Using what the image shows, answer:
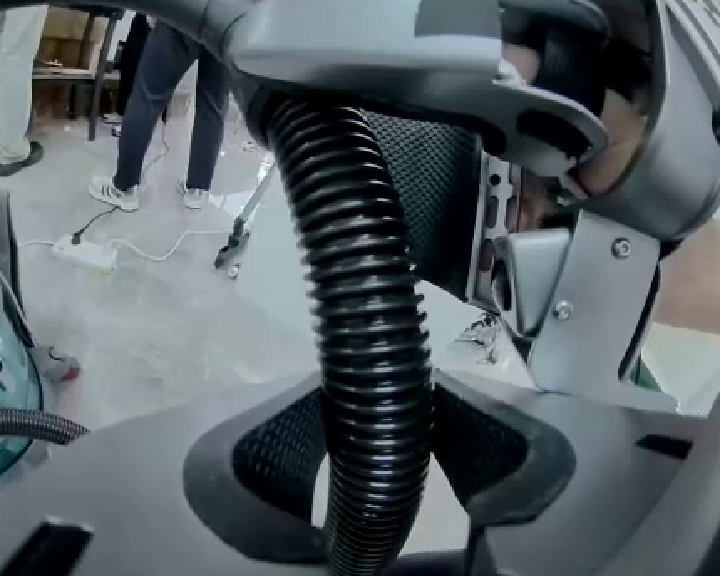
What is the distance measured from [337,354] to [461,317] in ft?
2.39

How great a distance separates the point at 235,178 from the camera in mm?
1472

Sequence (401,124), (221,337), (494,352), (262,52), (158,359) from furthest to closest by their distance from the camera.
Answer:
(494,352) → (221,337) → (158,359) → (401,124) → (262,52)

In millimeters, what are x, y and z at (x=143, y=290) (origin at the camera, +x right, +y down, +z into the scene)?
(-669, 29, 664)

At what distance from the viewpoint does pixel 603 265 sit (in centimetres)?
6.3

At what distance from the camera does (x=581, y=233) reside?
0.07 meters

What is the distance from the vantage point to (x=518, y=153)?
3.14 inches

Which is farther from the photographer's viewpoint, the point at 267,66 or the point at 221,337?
the point at 221,337

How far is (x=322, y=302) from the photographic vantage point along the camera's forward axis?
0.243ft

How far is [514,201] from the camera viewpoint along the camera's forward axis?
107mm

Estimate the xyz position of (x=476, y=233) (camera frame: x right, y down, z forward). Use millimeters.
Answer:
(60, -27, 120)

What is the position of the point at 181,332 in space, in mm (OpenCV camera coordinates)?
(-510, 140, 660)

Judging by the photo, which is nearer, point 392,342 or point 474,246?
point 392,342

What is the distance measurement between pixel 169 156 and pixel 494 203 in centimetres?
185.7

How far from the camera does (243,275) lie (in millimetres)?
830

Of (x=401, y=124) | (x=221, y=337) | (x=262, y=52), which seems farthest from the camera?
(x=221, y=337)

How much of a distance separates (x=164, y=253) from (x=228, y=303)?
31.6cm

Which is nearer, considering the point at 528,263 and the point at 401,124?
the point at 528,263

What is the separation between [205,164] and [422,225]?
4.236ft

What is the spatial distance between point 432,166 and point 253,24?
0.335 feet

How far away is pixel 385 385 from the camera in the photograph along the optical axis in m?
0.07

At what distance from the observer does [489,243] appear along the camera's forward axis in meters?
0.12

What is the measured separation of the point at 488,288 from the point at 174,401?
0.71 m
